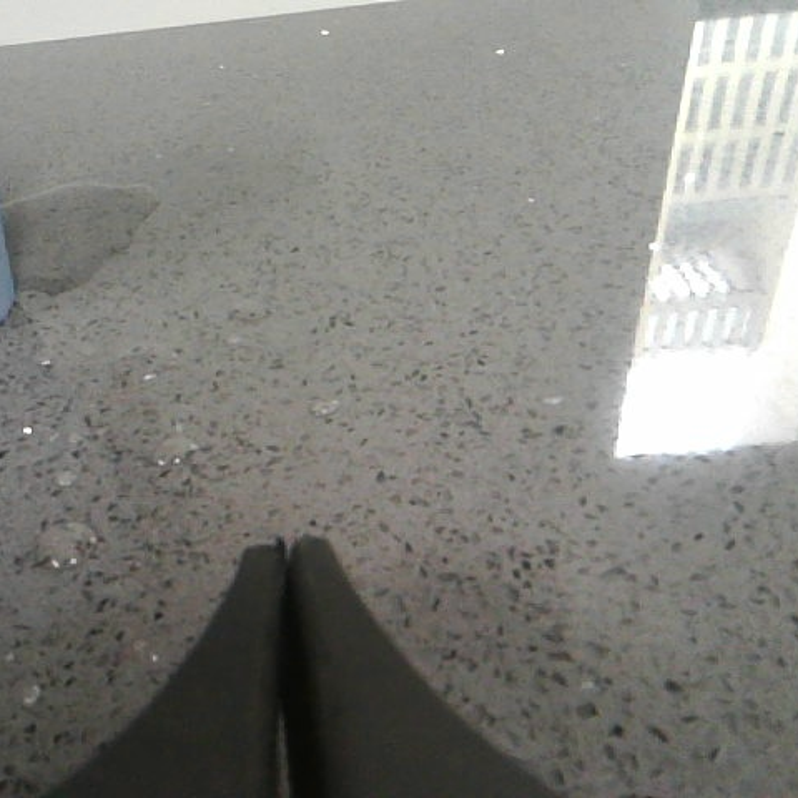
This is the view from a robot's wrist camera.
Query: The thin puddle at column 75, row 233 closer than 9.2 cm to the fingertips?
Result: Nope.
